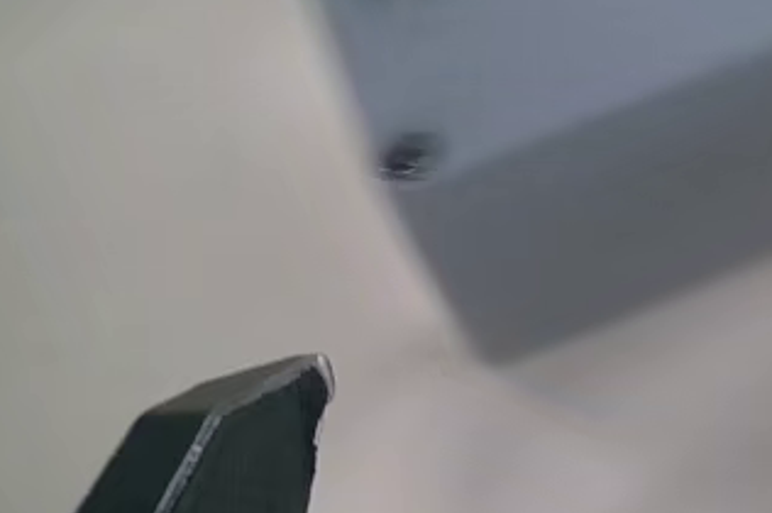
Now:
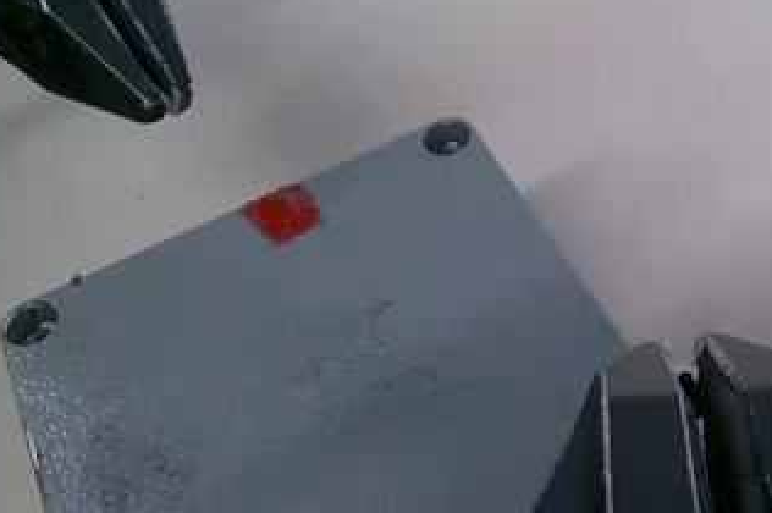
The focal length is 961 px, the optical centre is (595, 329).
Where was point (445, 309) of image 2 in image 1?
out of view
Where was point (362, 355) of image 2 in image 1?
out of view
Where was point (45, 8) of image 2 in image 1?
out of view
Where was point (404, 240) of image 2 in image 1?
out of view
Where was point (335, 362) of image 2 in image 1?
out of view
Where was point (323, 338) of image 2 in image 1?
out of view
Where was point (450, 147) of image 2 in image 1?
out of view
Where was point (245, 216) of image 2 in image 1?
out of view
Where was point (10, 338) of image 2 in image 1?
out of view
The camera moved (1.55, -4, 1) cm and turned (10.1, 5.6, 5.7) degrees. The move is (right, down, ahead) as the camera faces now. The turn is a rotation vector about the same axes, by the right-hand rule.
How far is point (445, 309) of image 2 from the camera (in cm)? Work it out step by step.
In image 1: out of view, so can't triangulate
Estimated depth ≈ 13.0 cm
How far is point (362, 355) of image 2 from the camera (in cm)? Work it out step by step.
In image 1: out of view, so can't triangulate
Estimated depth ≈ 12.7 cm
